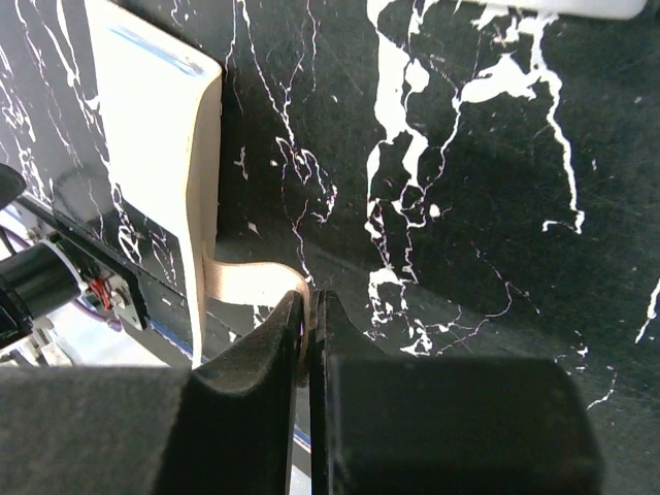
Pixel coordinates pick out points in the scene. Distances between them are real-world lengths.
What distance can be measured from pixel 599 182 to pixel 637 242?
0.02 metres

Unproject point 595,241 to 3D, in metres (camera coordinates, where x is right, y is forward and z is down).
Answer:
(0.074, 0.112, -0.003)

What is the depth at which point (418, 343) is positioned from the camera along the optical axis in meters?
0.17

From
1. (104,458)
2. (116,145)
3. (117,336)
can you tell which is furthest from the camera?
(117,336)

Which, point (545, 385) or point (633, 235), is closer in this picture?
point (545, 385)

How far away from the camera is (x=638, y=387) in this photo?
126 mm

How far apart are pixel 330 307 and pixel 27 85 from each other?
0.29 meters

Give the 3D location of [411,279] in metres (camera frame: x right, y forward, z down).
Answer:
(0.032, 0.159, 0.011)

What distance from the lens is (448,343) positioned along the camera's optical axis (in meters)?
0.17

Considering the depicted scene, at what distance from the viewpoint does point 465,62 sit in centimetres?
10.9

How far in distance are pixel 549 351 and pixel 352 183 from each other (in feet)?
0.30

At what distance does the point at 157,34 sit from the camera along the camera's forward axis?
0.553 ft

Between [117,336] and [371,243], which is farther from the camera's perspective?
[117,336]

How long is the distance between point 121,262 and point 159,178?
169mm

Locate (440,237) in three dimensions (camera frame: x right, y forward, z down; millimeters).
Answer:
(38, 142, -5)

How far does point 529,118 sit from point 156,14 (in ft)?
0.51

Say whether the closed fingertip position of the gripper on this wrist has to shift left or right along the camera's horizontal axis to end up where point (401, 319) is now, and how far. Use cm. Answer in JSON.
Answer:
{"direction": "right", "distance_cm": 3.8}

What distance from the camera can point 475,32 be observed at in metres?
0.10

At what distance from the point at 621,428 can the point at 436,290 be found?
0.252ft

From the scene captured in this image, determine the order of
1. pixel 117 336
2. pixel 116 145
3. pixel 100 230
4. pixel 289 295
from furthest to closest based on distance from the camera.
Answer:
pixel 117 336
pixel 100 230
pixel 116 145
pixel 289 295

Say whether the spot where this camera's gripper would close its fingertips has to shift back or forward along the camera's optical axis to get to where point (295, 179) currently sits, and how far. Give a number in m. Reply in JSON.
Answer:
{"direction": "forward", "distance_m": 0.020}

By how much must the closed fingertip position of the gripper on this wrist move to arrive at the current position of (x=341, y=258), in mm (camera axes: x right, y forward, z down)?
(13, 27, -14)

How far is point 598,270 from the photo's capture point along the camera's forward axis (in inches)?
4.56

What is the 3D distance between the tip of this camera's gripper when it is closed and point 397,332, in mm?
52

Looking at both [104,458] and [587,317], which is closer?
[104,458]

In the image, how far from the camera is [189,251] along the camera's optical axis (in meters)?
0.19

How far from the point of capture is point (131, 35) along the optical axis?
17.4cm
